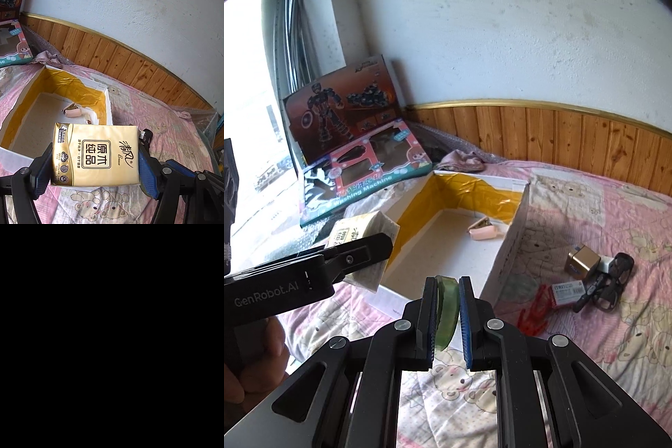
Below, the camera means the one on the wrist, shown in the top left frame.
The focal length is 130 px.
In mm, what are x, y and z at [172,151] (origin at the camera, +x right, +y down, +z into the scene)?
(298, 189, 565)

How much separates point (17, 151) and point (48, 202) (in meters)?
0.148

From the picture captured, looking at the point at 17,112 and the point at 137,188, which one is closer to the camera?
the point at 17,112

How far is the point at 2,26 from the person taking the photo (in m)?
0.349

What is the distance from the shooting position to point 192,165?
55.8cm

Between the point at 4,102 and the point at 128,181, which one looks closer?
the point at 128,181

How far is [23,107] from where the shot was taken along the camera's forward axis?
0.287m

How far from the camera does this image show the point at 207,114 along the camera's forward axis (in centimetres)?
95.0

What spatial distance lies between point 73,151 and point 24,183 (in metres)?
0.045

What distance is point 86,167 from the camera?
3.56 inches

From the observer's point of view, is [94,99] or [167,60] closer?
[94,99]

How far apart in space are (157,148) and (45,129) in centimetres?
44.2

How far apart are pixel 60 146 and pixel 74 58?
2.284 ft

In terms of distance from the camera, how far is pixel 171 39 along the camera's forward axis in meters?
0.613

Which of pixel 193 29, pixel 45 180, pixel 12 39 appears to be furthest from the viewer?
pixel 193 29

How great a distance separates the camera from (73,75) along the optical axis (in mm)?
395

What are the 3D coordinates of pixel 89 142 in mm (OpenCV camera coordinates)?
(-17, 24, 98)

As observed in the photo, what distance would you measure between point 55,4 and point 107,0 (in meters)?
0.280

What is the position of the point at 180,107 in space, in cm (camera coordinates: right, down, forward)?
(54.3, -2.9, 92.1)

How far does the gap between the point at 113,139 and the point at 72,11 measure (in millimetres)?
705

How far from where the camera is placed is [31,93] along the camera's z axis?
0.322 metres

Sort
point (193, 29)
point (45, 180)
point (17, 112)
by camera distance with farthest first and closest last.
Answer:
point (193, 29) → point (17, 112) → point (45, 180)

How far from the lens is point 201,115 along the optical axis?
0.955 m
